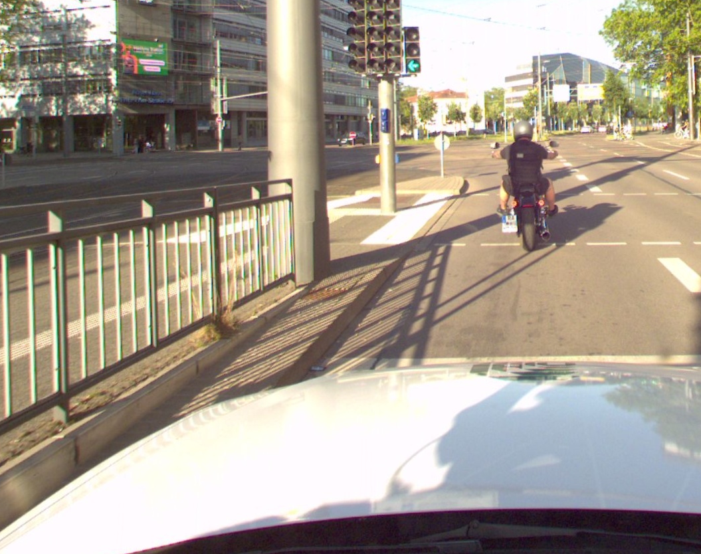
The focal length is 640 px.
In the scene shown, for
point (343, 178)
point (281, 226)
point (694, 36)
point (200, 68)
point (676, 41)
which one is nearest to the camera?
point (281, 226)

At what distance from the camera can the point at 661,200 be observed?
11.6 meters

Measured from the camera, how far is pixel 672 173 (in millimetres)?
17459

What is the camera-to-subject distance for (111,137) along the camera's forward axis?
6800 cm

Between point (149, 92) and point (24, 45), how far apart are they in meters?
14.1

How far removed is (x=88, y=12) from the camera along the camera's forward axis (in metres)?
67.0

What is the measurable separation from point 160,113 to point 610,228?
6770cm

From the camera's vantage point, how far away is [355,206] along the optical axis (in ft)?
40.2

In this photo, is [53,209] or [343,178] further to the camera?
[343,178]

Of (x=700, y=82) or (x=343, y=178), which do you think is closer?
(x=343, y=178)

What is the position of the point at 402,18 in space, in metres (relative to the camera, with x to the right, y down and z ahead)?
(0.81, -4.23, 10.50)

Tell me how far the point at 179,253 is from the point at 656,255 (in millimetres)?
5255

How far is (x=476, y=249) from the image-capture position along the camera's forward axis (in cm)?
786

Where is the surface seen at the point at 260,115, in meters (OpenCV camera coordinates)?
(-10.82, -19.52, 82.69)

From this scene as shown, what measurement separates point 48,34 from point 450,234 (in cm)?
7190

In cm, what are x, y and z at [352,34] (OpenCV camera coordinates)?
(-1, -401, 1079)

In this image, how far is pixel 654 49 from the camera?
189ft

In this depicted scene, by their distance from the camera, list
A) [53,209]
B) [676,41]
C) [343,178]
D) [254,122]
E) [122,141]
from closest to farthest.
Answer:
[53,209]
[343,178]
[676,41]
[122,141]
[254,122]

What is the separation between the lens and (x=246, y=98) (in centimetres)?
7756

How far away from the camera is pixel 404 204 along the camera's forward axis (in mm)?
12530

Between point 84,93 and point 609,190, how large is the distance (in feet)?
215

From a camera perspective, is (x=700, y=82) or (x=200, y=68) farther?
(x=200, y=68)

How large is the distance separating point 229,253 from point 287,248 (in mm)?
1181
